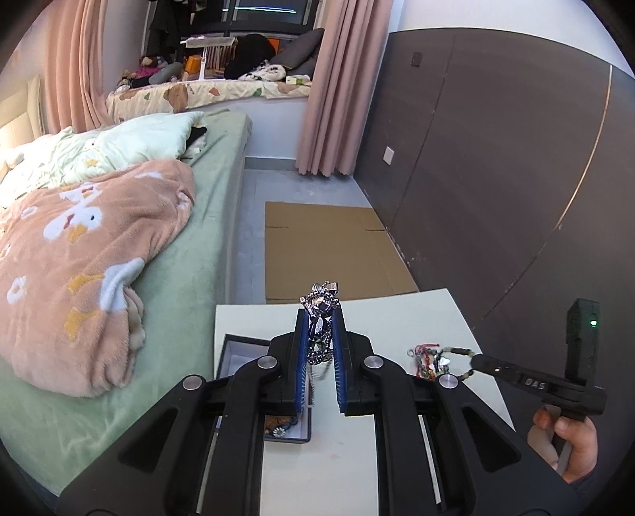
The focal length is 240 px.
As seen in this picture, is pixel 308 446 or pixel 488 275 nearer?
pixel 308 446

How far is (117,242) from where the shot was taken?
0.316 metres

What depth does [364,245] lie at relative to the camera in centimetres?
126.2

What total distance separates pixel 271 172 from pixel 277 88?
62.7 centimetres

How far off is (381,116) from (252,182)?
0.964 metres

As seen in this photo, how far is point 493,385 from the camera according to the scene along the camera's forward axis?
0.993 feet

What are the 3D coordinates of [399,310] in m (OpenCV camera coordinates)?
(0.146, 0.100, 0.411)

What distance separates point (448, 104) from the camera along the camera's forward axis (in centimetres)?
80.4

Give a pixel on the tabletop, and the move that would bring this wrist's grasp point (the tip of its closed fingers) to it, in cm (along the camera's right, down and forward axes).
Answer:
[397, 317], offset (13.8, 7.4, 26.8)

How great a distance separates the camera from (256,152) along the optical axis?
162.4 centimetres

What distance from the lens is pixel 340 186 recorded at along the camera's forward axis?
170.8 centimetres

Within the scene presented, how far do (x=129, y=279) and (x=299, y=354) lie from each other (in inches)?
14.18

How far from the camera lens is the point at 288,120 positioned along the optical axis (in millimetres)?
1505

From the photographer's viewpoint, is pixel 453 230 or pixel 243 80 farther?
pixel 243 80

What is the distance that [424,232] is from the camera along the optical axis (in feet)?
3.455

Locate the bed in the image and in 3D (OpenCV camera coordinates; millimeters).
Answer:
(190, 258), at (-241, 7, 421)

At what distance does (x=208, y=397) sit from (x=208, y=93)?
1741mm

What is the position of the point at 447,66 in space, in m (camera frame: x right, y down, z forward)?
(0.589, -0.860, 0.741)

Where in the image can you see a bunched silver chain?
[319,313]

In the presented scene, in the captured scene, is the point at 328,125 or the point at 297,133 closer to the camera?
the point at 328,125
